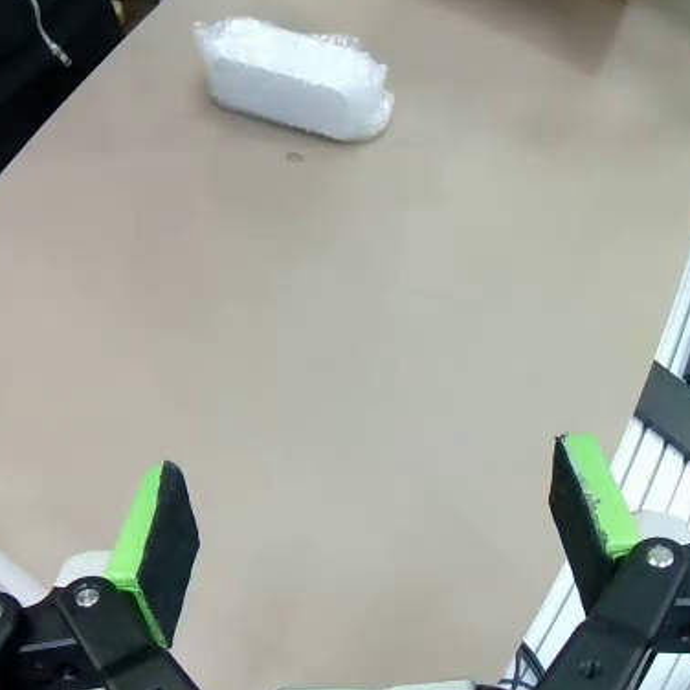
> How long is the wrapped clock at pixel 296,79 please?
0.172 metres
